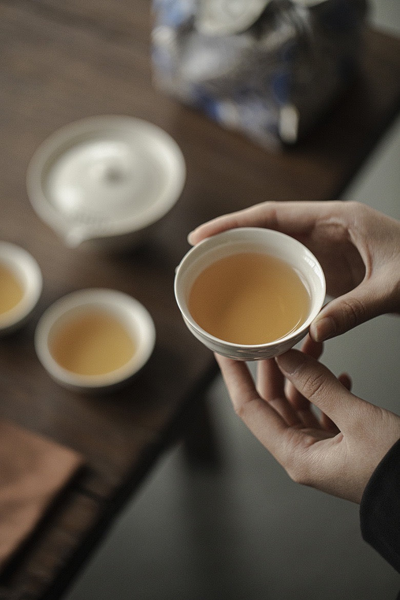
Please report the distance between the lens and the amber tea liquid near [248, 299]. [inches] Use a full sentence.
The amber tea liquid near [248, 299] sits 19.4 inches from the camera.
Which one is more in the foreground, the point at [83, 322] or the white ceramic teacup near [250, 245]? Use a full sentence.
For the point at [83, 322] versus the white ceramic teacup near [250, 245], closer to the camera is the white ceramic teacup near [250, 245].
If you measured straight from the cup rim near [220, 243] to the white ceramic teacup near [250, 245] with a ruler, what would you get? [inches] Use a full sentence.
Measured point to point, the cup rim near [220, 243] and the white ceramic teacup near [250, 245] are 0.6 inches apart.
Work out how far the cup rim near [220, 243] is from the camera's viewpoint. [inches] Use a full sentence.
The cup rim near [220, 243] appears at a camera distance of 19.3 inches.
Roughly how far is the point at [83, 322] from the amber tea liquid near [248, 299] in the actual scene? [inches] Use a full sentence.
Taking depth into account, the point at [83, 322] and the amber tea liquid near [248, 299] are 5.9 inches apart.
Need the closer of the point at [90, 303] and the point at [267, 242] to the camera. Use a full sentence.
Between the point at [267, 242] and the point at [90, 303], the nearer to the camera turns out to be the point at [267, 242].
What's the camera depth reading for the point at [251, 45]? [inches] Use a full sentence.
In camera coordinates, the point at [251, 45] has a depth of 25.8 inches.
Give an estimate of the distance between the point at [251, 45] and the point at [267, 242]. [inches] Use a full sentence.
Measured point to point, the point at [251, 45] and the point at [267, 242] are 8.6 inches apart.
